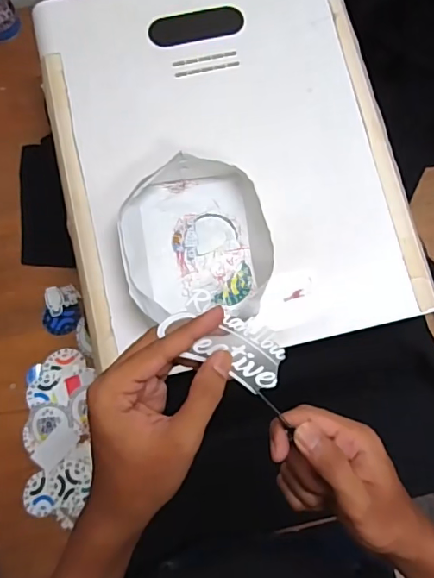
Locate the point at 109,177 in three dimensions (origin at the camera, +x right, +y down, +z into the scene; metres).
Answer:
(-0.129, -0.134, 0.600)

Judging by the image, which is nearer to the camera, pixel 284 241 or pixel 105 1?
pixel 284 241

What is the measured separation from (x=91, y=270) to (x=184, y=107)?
0.763ft

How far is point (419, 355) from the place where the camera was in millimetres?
655

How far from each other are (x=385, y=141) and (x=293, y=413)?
1.316 feet

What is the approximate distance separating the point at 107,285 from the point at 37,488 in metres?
0.309

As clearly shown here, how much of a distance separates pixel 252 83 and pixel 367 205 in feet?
0.695

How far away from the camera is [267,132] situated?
61.3cm

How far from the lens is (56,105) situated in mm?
621

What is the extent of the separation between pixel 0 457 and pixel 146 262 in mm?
353

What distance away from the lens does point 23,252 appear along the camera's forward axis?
75.5 centimetres

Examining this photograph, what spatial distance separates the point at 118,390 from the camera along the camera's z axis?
319mm

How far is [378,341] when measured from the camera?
0.668 meters

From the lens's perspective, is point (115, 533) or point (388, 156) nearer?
point (115, 533)

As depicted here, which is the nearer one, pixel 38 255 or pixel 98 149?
pixel 98 149

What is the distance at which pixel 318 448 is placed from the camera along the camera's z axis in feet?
1.109

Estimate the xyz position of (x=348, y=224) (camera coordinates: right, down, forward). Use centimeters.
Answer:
(15.6, -7.6, 58.9)

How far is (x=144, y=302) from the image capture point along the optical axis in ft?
1.752

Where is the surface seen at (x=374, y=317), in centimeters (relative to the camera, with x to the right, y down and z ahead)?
(18.1, 3.2, 57.0)

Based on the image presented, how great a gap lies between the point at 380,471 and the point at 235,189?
0.356 metres

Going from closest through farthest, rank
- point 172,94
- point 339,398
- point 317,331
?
point 317,331
point 172,94
point 339,398

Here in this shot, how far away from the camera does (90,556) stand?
1.054 ft

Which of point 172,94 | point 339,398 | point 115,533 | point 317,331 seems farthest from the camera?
point 339,398
